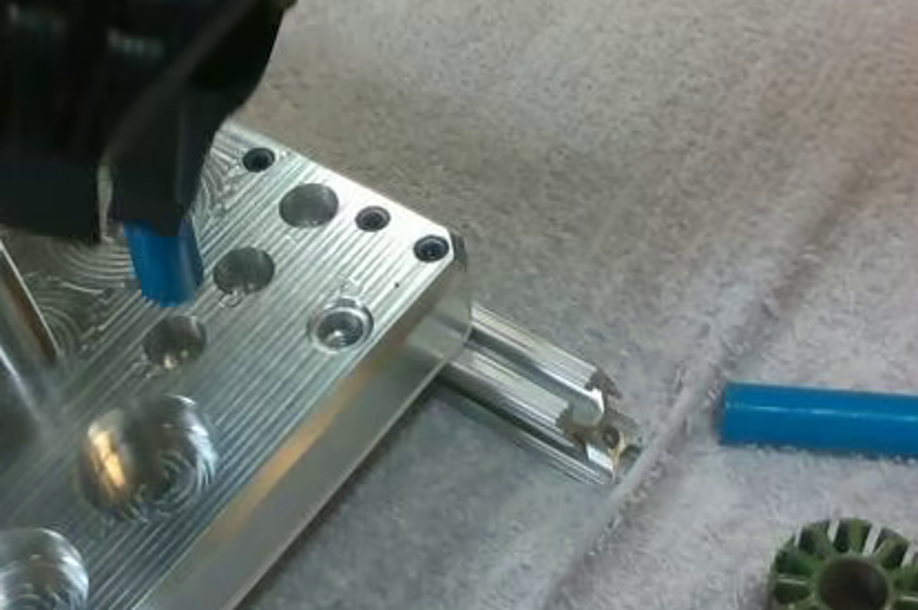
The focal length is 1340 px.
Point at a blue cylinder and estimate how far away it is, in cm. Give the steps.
Pixel: (766, 414)
Edge pixels: (835, 450), (840, 393)
Apparent span = √((840 - 835)² + (450 - 393)²) = 57 px
Real span ≈ 1.7 cm
Depth = focal length · real span / apparent span = 1340 · 1.7 / 57 = 40.0 cm
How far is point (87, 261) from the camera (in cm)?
41.0
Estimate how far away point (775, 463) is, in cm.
40.8
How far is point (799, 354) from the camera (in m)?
0.43
